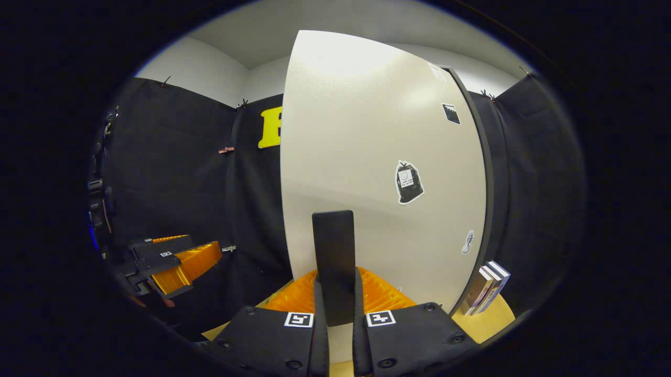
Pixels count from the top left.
- Quick check: how far is the spot at pixel [246, 209] from the door handle at [333, 261], in mm?
= 783
- What distance is the door handle at [333, 261] from the camera at, in mm?
= 123
- The spot at pixel [396, 178] is how far from the spot at pixel [407, 163], in mm?
= 24
- I'm trying to figure out if the spot at pixel [396, 178] or the spot at pixel [257, 289] is closer to the camera. Which?
= spot at pixel [396, 178]
- Depth-wise, which is further back, the spot at pixel [223, 285] or the spot at pixel [407, 163]?
= spot at pixel [223, 285]
